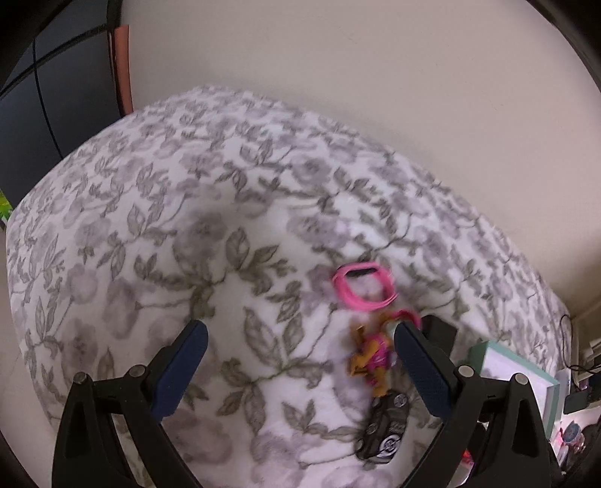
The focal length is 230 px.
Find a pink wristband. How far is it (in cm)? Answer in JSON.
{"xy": [355, 270], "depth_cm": 22.5}
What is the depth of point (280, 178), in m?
0.300
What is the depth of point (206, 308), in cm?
19.5
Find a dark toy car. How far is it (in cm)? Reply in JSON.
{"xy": [378, 444], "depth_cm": 13.1}
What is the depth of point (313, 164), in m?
0.329
